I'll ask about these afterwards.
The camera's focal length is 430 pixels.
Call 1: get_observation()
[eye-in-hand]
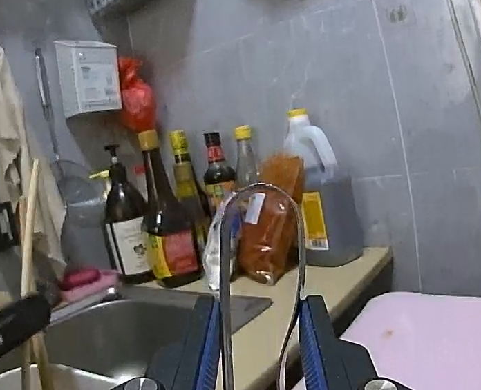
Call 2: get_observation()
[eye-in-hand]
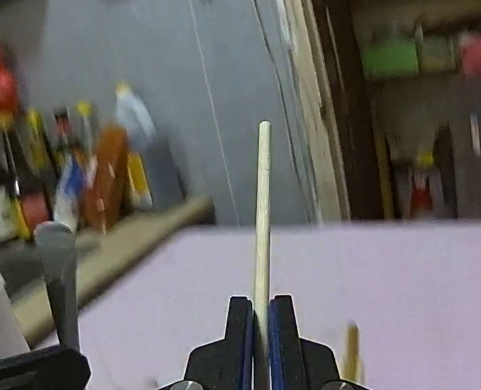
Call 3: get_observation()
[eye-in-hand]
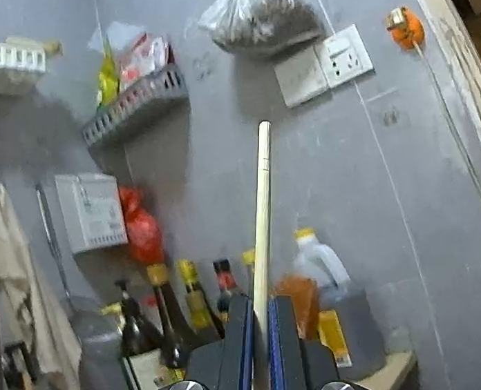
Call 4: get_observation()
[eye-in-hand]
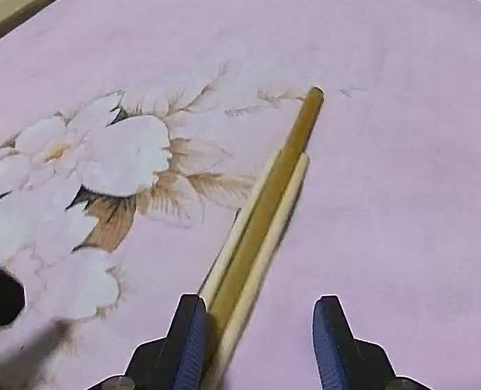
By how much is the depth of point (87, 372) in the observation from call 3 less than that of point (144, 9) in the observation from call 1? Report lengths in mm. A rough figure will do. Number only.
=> 183
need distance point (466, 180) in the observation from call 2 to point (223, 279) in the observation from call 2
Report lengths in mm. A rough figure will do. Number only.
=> 1093
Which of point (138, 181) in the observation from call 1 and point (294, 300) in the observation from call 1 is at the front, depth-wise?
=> point (294, 300) in the observation from call 1
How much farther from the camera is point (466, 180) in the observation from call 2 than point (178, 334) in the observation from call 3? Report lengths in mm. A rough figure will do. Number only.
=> 554
